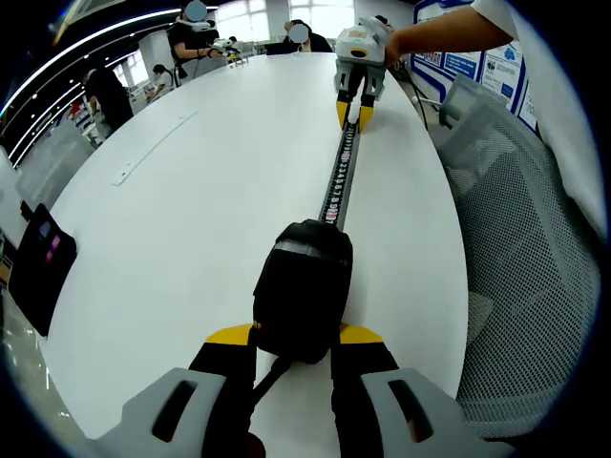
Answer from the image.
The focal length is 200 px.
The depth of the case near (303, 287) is 3.3 in.
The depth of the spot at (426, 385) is 1.9 in.
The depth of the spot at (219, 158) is 11.2 in.
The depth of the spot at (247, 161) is 10.8 in.
